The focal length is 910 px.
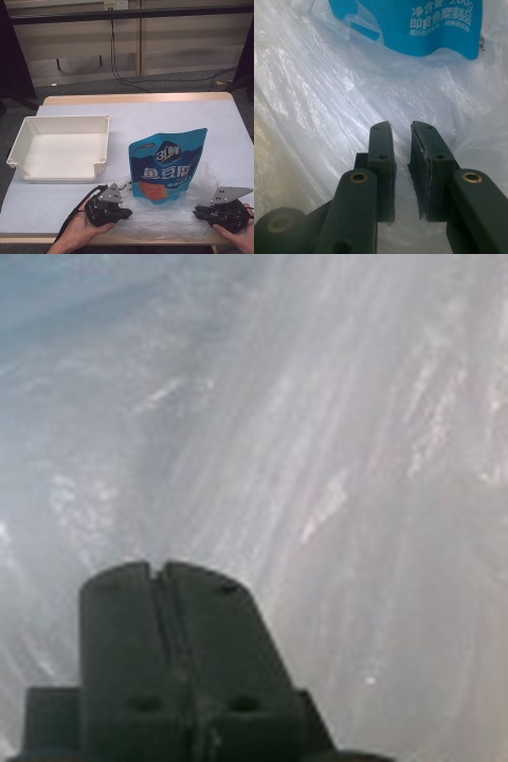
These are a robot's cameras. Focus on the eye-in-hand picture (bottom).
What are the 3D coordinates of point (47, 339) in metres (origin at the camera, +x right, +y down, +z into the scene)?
(-0.031, -0.025, 0.134)

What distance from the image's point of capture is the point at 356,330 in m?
0.157

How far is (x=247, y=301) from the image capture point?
0.500 ft

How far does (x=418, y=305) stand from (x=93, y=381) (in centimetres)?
6.2

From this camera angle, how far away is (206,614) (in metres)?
0.093

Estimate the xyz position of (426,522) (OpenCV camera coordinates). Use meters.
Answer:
(0.024, 0.002, 0.137)

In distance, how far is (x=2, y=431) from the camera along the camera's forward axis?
12.6 cm

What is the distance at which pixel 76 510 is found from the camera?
12.1cm

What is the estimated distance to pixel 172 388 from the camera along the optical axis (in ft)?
0.452

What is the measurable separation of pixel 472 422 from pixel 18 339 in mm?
72

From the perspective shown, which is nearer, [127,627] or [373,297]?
[127,627]

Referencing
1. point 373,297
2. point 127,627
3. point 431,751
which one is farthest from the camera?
point 373,297

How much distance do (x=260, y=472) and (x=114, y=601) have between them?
4.2 centimetres

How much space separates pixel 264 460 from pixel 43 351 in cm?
3.6

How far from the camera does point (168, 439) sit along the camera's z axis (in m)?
0.132

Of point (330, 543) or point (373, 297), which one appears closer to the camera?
point (330, 543)

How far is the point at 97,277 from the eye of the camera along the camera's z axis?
138 mm

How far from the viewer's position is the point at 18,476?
0.122m

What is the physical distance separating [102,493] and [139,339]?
0.095ft

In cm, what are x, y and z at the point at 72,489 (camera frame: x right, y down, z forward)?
(-2.5, -0.3, 12.3)

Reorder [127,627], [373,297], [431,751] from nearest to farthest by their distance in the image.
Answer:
[127,627], [431,751], [373,297]
